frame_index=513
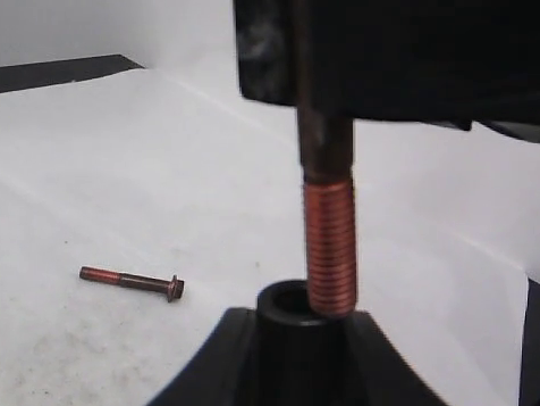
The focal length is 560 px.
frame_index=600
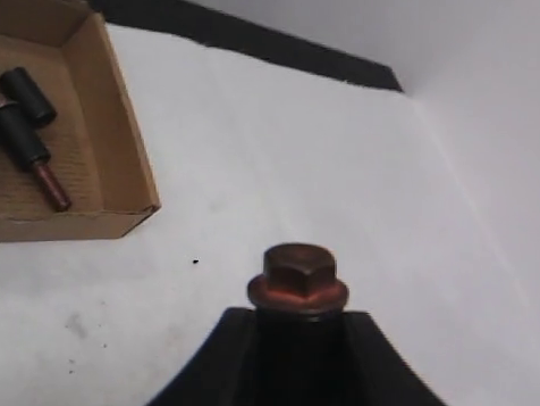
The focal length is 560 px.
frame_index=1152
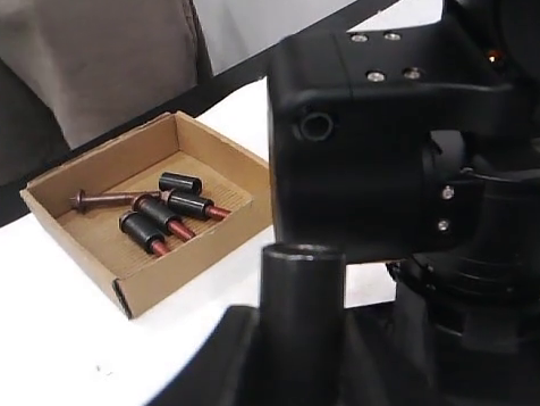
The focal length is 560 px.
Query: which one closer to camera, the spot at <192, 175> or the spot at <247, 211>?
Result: the spot at <247, 211>
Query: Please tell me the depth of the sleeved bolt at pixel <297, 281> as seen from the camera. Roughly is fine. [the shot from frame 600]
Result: approx. 106 millimeters
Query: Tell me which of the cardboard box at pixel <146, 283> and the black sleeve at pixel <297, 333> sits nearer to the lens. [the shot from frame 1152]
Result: the black sleeve
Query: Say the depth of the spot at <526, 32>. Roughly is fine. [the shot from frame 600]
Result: approx. 676 millimeters
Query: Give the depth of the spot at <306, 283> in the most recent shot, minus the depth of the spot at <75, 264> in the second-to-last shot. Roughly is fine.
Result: -208 millimeters
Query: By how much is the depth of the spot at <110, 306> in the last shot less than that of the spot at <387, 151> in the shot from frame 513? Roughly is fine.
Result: 318 millimeters
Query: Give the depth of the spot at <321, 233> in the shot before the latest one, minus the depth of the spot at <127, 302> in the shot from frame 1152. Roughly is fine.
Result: 106 millimeters
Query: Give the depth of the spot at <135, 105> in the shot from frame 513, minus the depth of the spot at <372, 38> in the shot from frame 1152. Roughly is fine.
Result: 548 millimeters
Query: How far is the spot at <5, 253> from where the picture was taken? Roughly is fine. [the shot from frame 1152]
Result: approx. 460 millimeters
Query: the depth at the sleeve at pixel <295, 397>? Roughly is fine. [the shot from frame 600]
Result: approx. 108 millimeters
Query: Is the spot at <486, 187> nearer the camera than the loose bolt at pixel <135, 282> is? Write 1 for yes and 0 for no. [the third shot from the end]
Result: 0
